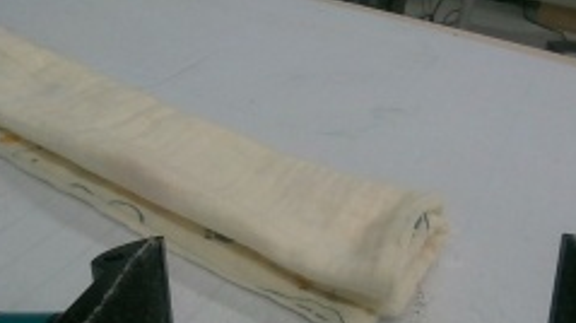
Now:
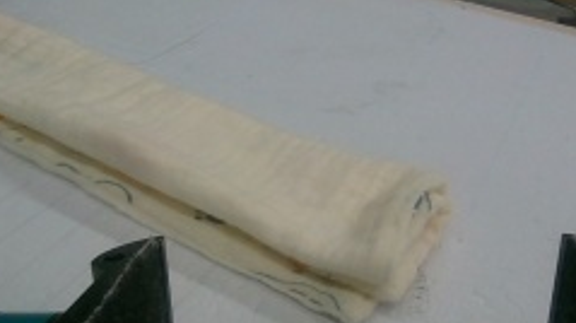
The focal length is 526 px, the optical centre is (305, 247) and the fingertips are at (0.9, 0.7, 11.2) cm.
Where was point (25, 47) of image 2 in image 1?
[40, 70]
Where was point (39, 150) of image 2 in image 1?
[54, 171]
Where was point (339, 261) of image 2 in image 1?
[343, 278]
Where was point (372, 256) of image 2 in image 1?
[375, 273]
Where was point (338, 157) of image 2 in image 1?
[341, 180]
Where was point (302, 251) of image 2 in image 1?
[308, 268]
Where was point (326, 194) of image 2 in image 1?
[330, 214]
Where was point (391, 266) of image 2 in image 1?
[393, 282]
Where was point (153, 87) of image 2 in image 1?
[163, 112]
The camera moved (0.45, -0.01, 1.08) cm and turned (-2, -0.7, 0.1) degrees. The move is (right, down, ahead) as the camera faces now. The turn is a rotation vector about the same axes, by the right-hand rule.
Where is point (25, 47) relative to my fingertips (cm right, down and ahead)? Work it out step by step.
In image 1: (40, 70)
Lens distortion: small
Without the rotation = (40, 70) rotated by (2, 0.7, -0.1) degrees = (44, 51)
Parallax in x = 44 - 25 = 19 px
Pixels from centre = 44 - 305 = -261 px
Depth = (focal length * move right - pixels from centre * move ahead) / parallax = (526 * 0.45 - (-261) * 1.08) / 19 = (236.7 - (-281.88)) / 19 = 518.58 / 19 = 27.3 cm
Right of the camera ~ -14.7 cm
Down from the camera ~ -10.5 cm
Offset = (right, down, depth) - fingertips = (-14.7, -10.5, 27.3) - (0.9, 0.7, 11.2) = (-15.6, -11.2, 16.1) cm
Between the fingers? no
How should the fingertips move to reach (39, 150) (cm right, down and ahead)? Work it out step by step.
In image 1: (54, 171)
Lens distortion: small
Without the rotation = (54, 171) rotated by (2, 0.7, -0.1) degrees = (60, 153)
Parallax in x = 60 - 39 = 21 px
Pixels from centre = 60 - 305 = -245 px
Depth = (focal length * move right - pixels from centre * move ahead) / parallax = (526 * 0.45 - (-245) * 1.08) / 21 = (236.7 - (-264.6)) / 21 = 501.3 / 21 = 23.9 cm
Right of the camera = (x - centre x) * depth / focal length = (39 - 305) * 23.9 / 526 = -12.1 cm
Down from the camera = (y - centre y) * depth / focal length = (150 - 247) * 23.9 / 526 = -4.4 cm
Offset = (right, down, depth) - fingertips = (-12.1, -4.4, 23.9) - (0.9, 0.7, 11.2) = (-13.0, -5.1, 12.7) cm
Between the fingers? no
